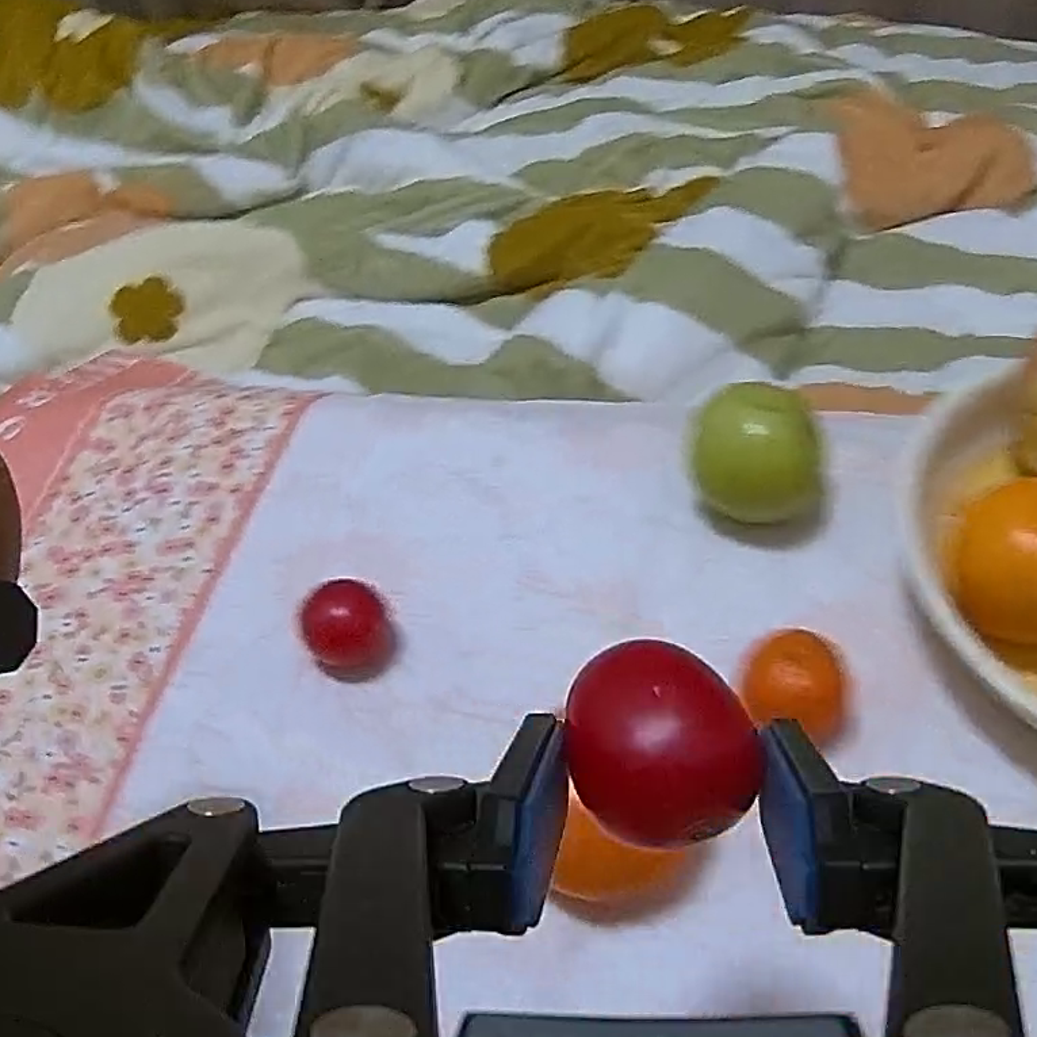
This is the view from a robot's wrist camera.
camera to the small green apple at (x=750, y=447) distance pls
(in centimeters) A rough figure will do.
~36 cm
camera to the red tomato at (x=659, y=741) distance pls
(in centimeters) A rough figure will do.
~13 cm
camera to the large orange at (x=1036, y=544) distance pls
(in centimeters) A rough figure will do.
~31 cm
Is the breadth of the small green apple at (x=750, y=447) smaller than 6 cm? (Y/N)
Y
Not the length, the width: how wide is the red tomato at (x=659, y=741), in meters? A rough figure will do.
~0.03 m
